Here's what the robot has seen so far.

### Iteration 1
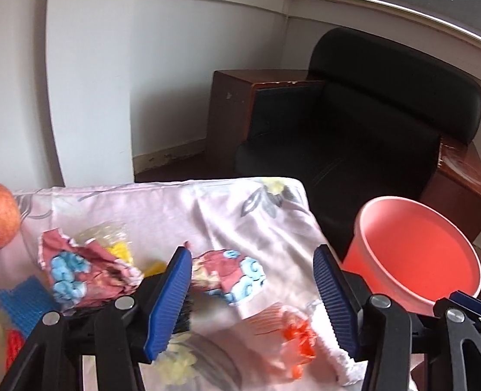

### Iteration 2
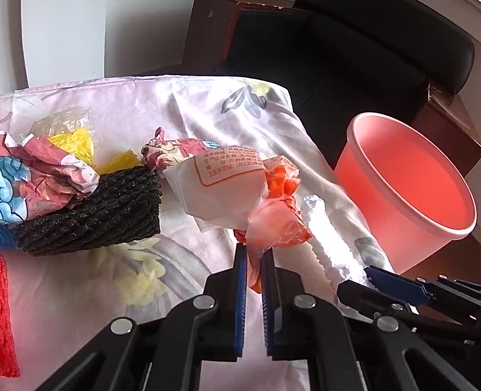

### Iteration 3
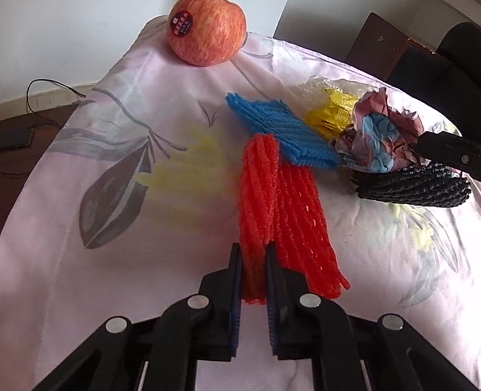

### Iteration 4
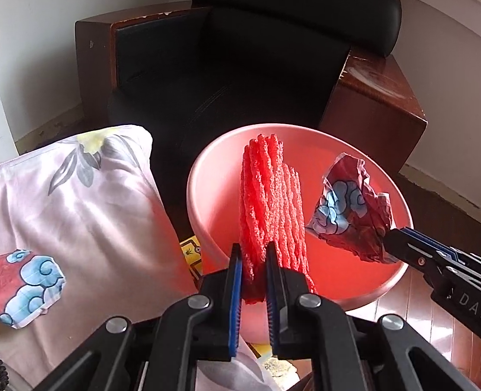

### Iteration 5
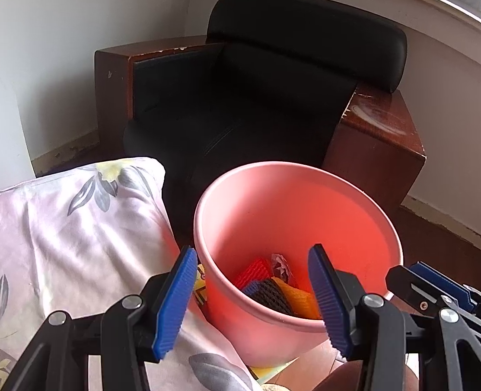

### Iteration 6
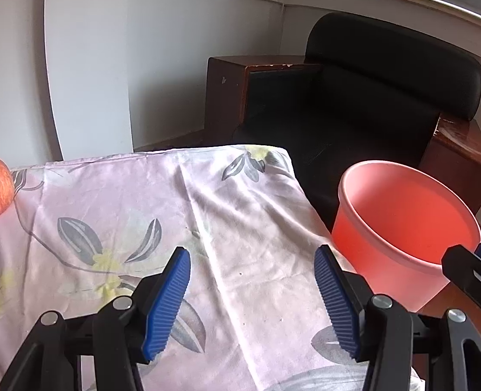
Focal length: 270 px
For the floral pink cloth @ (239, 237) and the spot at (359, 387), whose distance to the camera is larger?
Between the floral pink cloth @ (239, 237) and the spot at (359, 387), the object deeper in the scene is the floral pink cloth @ (239, 237).

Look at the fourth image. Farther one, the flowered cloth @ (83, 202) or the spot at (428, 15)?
When the flowered cloth @ (83, 202) and the spot at (428, 15) are compared by camera distance, the farther is the spot at (428, 15).

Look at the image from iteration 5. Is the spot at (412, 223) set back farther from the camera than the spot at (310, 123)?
Yes.

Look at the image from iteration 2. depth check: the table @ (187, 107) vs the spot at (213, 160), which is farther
Comparing how far the table @ (187, 107) and the spot at (213, 160) are from the camera, the farther is the table @ (187, 107).

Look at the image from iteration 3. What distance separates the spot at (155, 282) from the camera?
From where the picture was taken, the spot at (155, 282) is about 4.8 in away.

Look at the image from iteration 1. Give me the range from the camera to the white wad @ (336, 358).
Seen from the camera, the white wad @ (336, 358) lies at a depth of 7.9 in.

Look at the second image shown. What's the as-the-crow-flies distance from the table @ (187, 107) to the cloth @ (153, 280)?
Going straight from the table @ (187, 107) to the cloth @ (153, 280) covers 7.9 in.

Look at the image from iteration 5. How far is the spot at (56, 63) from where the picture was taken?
In camera coordinates, the spot at (56, 63) has a depth of 31.3 in.

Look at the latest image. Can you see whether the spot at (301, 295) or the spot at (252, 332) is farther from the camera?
Comparing the spot at (301, 295) with the spot at (252, 332), the object at greater depth is the spot at (301, 295).

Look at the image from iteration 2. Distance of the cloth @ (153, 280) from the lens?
The distance between the lens and the cloth @ (153, 280) is 6.6 in.

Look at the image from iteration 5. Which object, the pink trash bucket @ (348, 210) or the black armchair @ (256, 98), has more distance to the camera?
Between the pink trash bucket @ (348, 210) and the black armchair @ (256, 98), the greater distance from the camera belongs to the black armchair.

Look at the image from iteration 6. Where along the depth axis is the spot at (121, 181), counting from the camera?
The camera's distance to the spot at (121, 181) comes out to 13.1 in.

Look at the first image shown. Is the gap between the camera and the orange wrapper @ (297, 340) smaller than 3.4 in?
No.

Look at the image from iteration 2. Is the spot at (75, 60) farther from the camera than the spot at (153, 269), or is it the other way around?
Given the spot at (75, 60) and the spot at (153, 269), the farther one from the lens is the spot at (75, 60).

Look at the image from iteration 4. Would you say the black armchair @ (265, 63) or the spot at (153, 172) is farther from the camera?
From the camera's viewpoint, the farther of the black armchair @ (265, 63) and the spot at (153, 172) is the black armchair @ (265, 63).

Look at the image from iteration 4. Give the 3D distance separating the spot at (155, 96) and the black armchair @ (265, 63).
The segment joining the spot at (155, 96) and the black armchair @ (265, 63) has a length of 16.3 in.

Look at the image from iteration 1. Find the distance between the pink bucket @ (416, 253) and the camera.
Relative to the camera, the pink bucket @ (416, 253) sits at a depth of 15.8 in.

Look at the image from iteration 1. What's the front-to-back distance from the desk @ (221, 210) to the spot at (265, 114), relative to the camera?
The depth offset of the spot at (265, 114) relative to the desk @ (221, 210) is 19.1 in.

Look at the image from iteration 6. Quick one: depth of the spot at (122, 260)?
The spot at (122, 260) is at a depth of 9.6 in.

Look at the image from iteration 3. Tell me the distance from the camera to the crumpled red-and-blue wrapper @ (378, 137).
The range from the camera to the crumpled red-and-blue wrapper @ (378, 137) is 6.0 in.

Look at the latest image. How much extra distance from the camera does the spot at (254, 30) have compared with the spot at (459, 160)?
Depth-wise, the spot at (254, 30) exceeds the spot at (459, 160) by 33.9 in.

